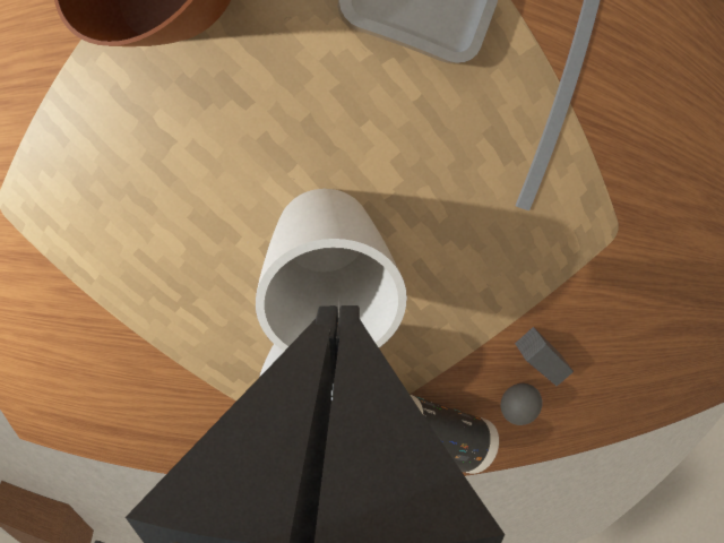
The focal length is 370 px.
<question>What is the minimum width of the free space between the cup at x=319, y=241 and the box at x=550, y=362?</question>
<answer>18.4 cm</answer>
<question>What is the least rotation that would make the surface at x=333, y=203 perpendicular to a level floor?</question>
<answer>4°</answer>
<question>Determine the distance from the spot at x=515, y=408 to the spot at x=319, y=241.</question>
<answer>29.8 cm</answer>
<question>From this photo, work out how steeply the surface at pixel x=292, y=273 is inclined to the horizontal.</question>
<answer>86°</answer>
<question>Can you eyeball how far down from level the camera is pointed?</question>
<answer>59°</answer>
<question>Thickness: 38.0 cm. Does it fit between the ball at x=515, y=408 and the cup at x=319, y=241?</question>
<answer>no</answer>
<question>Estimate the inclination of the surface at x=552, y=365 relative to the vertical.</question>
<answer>90°</answer>
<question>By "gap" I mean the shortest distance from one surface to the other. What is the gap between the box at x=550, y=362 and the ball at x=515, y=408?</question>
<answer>1.8 cm</answer>
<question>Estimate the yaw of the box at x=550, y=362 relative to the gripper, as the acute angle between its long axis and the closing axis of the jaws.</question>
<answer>43°</answer>
